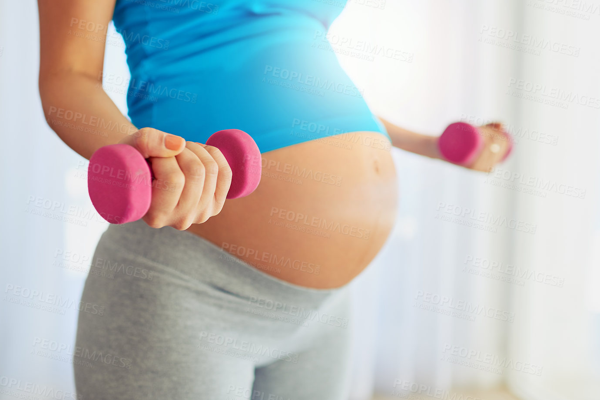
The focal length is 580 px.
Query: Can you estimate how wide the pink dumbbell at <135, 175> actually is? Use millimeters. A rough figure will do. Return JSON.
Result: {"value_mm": 61}
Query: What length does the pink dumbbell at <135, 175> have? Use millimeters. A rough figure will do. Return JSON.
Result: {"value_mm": 165}
